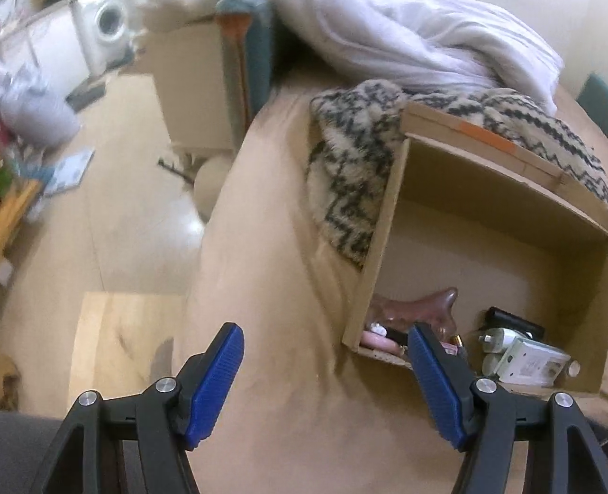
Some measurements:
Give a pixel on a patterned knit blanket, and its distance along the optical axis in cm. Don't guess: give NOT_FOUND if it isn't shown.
(352, 164), 32.6 cm
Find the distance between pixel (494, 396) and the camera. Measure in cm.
6.2 cm
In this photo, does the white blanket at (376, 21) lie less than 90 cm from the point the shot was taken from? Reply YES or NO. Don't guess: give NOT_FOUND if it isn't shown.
YES
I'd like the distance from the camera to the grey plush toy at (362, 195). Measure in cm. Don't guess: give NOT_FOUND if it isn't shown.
NOT_FOUND
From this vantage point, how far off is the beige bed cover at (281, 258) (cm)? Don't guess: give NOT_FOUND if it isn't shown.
32.5 cm
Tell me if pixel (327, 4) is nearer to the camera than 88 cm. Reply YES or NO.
YES
